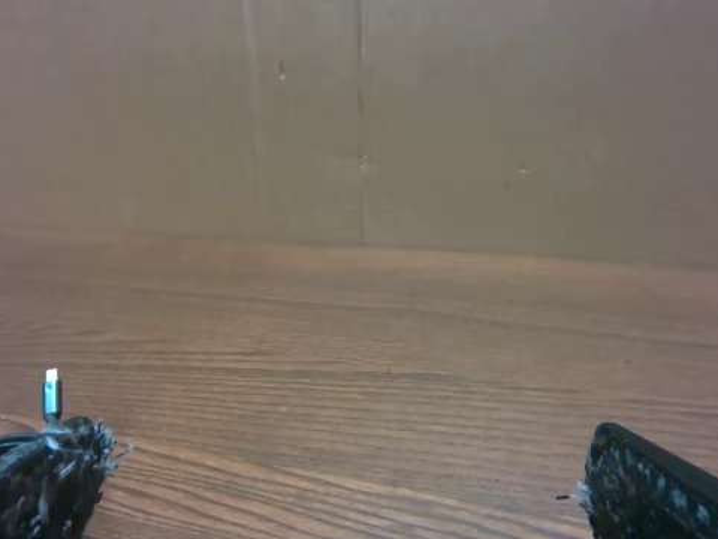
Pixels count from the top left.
Q: Work out how far pixel x=83, y=458 is from the camera's viewpoint.
A: 3.3 in
Q: I need to know which of pixel x=84, y=231 and pixel x=136, y=65 is farther from the camera.
A: pixel x=84, y=231
Q: Which is closer to where the photo was taken from, pixel x=181, y=105 or pixel x=658, y=303?
A: pixel x=658, y=303
Q: Find the depth of pixel x=431, y=360.
A: 16.6 in
Q: How far is pixel x=136, y=65 from pixel x=431, y=360?
A: 21.4 in
Q: Give me the depth of pixel x=608, y=315.
A: 18.7 in
Q: how far apart pixel x=608, y=315 and pixel x=658, y=303
A: 2.5 in
